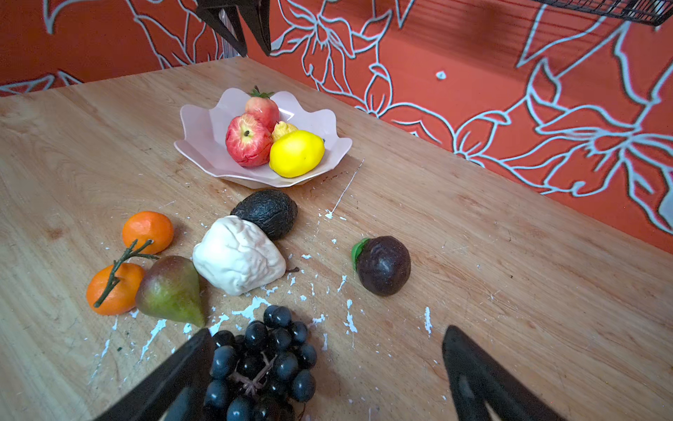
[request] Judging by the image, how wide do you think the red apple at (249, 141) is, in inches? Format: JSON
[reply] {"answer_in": 2.6}
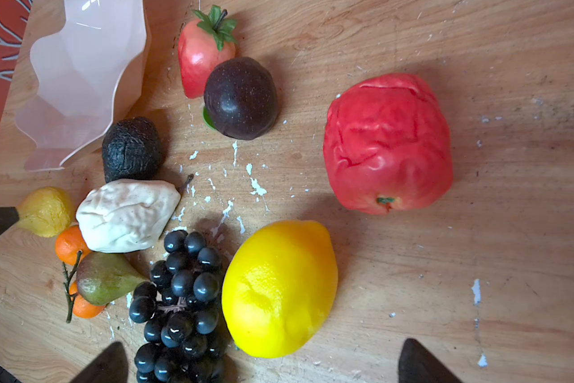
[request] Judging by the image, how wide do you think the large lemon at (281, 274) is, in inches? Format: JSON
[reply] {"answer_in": 2.8}
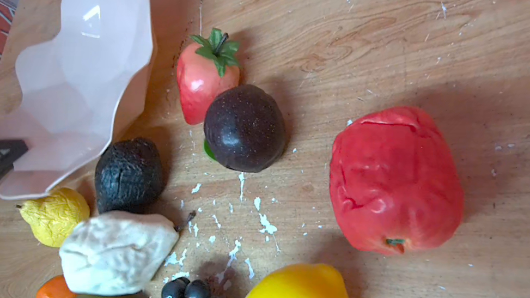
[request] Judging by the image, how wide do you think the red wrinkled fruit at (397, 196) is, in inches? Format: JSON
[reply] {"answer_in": 2.5}
